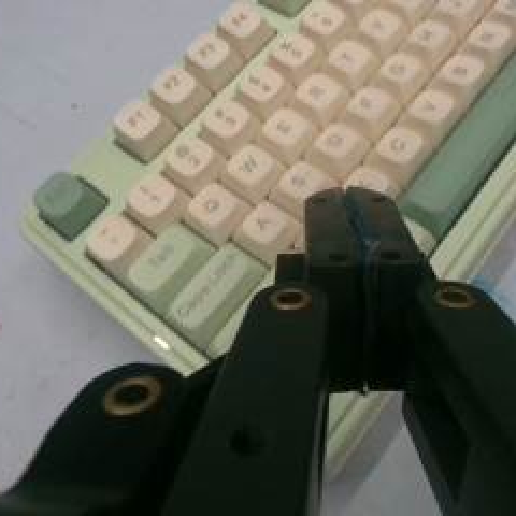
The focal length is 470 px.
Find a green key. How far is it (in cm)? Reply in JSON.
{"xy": [72, 203], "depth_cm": 15.7}
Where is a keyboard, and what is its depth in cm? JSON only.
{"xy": [416, 99], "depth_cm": 16.0}
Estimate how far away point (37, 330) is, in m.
0.181
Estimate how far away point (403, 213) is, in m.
0.147
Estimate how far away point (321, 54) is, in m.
0.175
